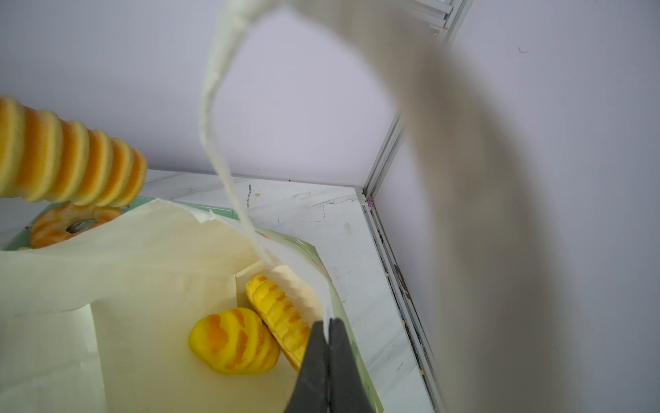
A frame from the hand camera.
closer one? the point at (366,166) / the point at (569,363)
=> the point at (569,363)
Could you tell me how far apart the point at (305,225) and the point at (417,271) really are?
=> 25.7 cm
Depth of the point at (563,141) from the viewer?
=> 26.9 cm
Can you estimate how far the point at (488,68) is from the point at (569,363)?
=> 37.6 cm
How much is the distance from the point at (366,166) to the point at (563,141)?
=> 40.3 cm
